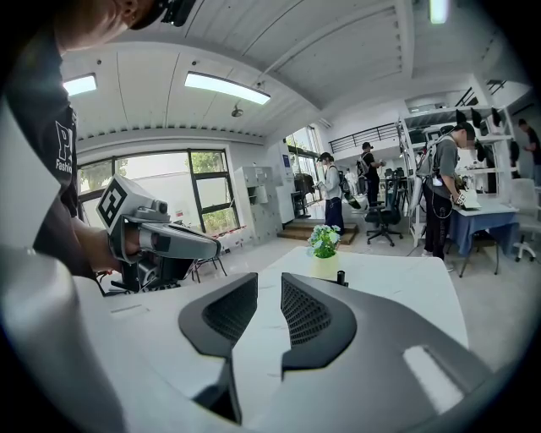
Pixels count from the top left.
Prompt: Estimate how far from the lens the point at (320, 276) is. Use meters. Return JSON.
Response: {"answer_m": 0.420}

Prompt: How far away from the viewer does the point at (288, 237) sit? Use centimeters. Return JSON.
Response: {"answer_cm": 303.4}

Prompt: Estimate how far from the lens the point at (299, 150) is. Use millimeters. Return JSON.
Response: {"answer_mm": 4666}

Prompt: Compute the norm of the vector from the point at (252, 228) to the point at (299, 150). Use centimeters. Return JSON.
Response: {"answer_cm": 367.3}

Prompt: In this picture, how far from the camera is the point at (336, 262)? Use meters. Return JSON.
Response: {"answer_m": 0.414}

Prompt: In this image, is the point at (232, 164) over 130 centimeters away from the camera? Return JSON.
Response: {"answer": true}

